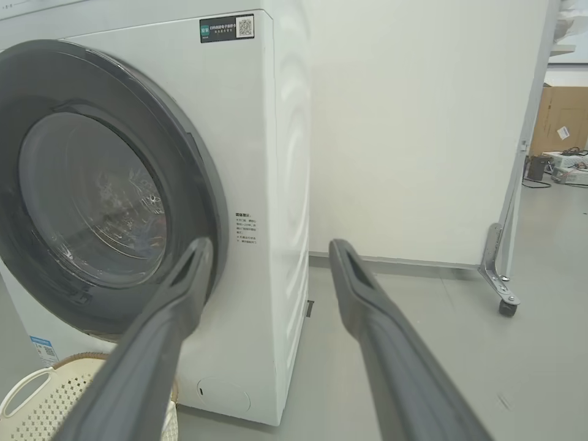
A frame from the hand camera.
Camera distance of the cardboard box @ (565, 116)?
A) 145.2 inches B) 95.4 inches
Answer: B) 95.4 inches
What's the distance to the door @ (94, 189) from the camera position?
A) 17.9 inches B) 11.9 inches C) 7.9 inches D) 27.0 inches
Answer: A) 17.9 inches
Depth estimate for the spot at pixel (70, 140), please.
A) 27.9 inches B) 47.9 inches C) 9.5 inches D) 16.3 inches
Answer: D) 16.3 inches
Is the separation between the spot at pixel (38, 391) and the camera under 42 inches?
A) No B) Yes
Answer: B) Yes
